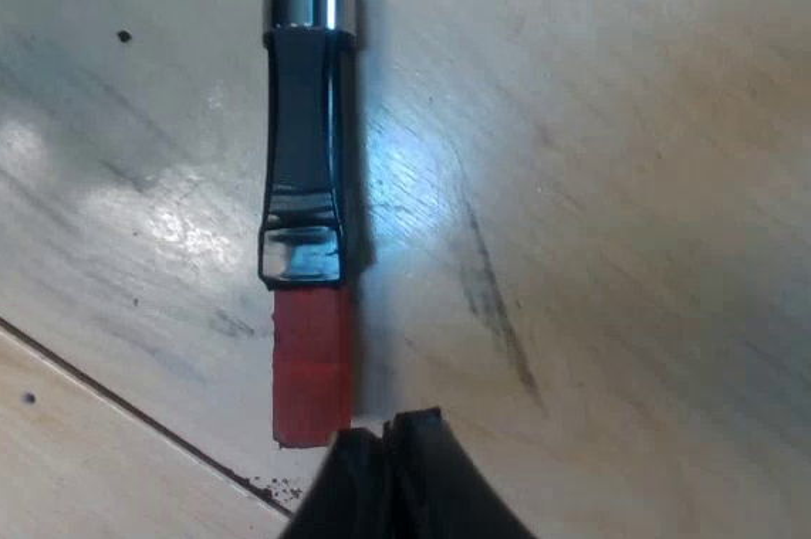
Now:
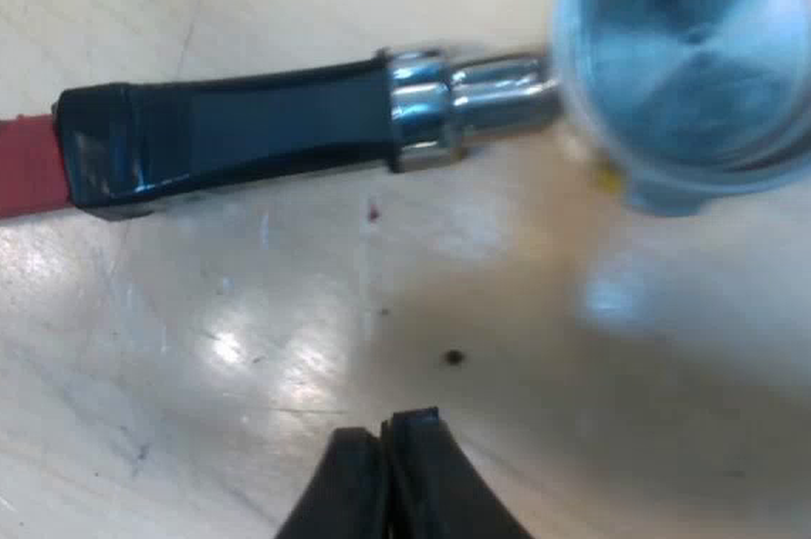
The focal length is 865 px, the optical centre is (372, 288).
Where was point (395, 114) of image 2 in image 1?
out of view
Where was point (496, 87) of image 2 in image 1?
out of view
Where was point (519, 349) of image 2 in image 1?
[167, 36]
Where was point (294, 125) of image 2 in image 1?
out of view
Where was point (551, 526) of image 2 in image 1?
[177, 176]
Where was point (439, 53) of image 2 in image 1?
out of view
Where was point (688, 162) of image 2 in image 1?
out of view
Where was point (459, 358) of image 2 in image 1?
[124, 37]
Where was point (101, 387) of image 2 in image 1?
out of view
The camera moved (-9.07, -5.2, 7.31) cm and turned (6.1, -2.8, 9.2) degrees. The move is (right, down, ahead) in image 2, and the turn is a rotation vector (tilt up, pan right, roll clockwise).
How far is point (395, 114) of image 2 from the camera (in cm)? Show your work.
Same point in image 1: out of view, so can't triangulate
Depth by eye: about 17.2 cm
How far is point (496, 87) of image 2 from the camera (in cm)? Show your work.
Same point in image 1: out of view, so can't triangulate
Depth by eye: about 17.1 cm
